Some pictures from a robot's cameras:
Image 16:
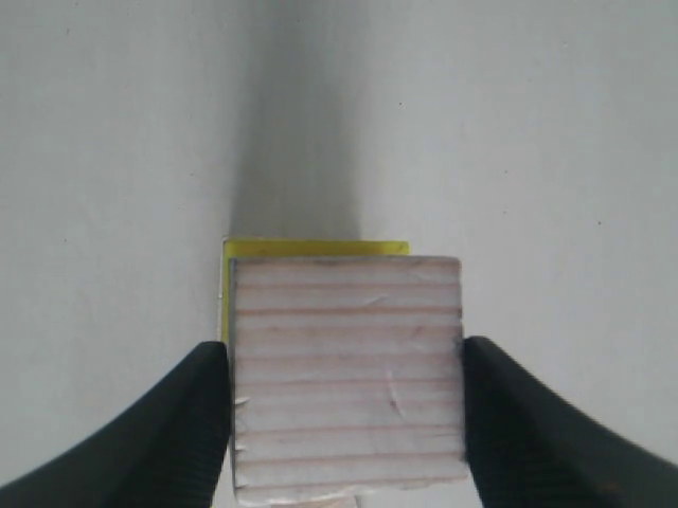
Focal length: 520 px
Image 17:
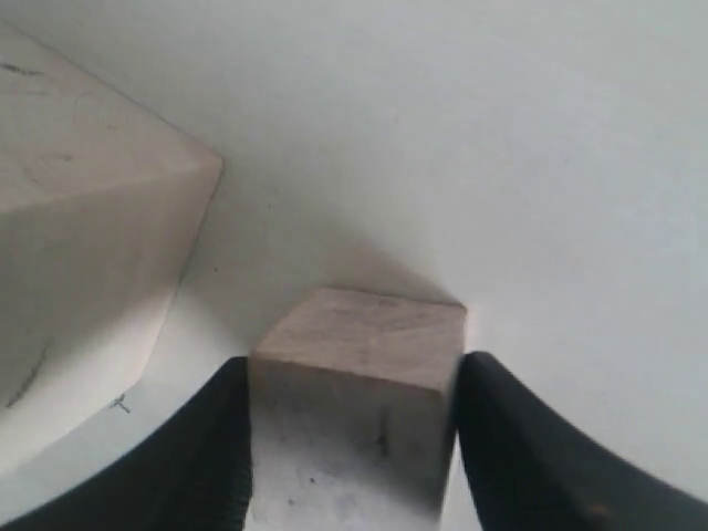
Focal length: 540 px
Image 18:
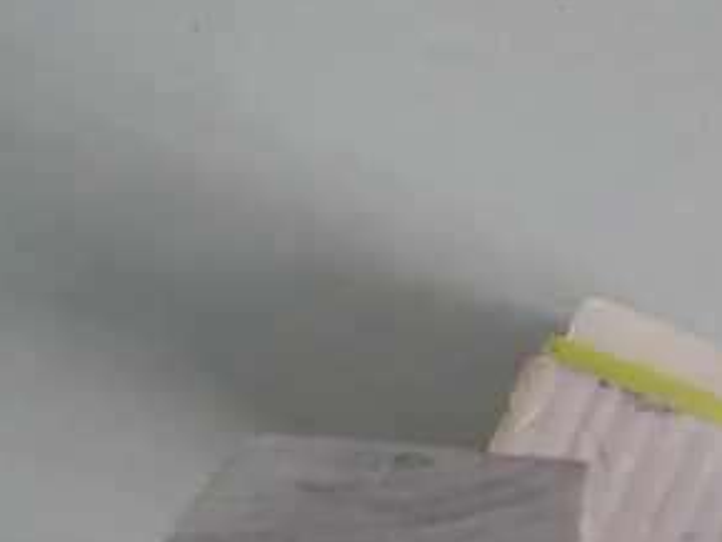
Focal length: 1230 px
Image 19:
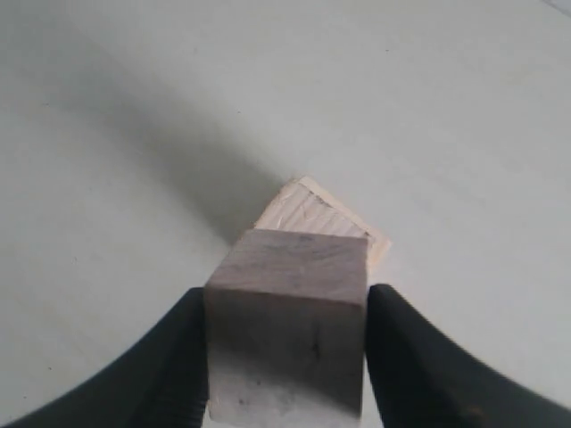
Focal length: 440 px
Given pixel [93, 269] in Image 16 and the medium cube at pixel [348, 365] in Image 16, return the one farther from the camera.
Probably pixel [93, 269] in Image 16.
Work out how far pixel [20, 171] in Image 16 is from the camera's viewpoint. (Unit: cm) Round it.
Approximately 28 centimetres.
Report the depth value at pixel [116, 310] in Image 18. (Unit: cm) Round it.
Roughly 41 centimetres from the viewpoint.
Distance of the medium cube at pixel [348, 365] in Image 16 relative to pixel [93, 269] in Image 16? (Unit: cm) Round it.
It comes to 22 centimetres.
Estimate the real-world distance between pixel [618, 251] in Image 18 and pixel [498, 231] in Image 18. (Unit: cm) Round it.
They're about 4 centimetres apart.
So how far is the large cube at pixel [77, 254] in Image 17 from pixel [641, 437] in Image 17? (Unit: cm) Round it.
Around 13 centimetres.
